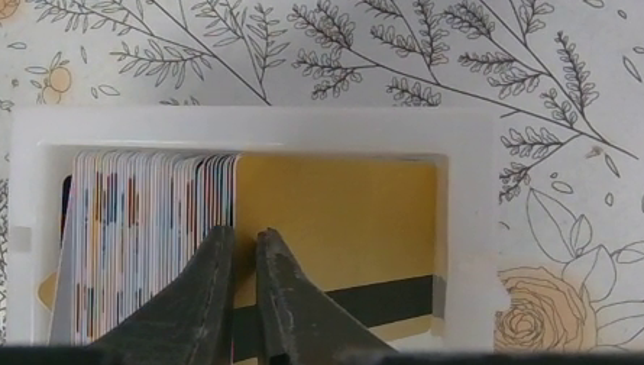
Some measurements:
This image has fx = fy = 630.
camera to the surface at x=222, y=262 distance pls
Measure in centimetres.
11.6 centimetres
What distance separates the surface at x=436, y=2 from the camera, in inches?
8.4 inches
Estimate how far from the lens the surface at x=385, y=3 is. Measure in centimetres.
21.6 centimetres
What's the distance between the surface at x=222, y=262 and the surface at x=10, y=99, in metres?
0.169 metres
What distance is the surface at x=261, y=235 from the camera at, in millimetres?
144 millimetres
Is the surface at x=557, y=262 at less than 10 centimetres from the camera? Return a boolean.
false
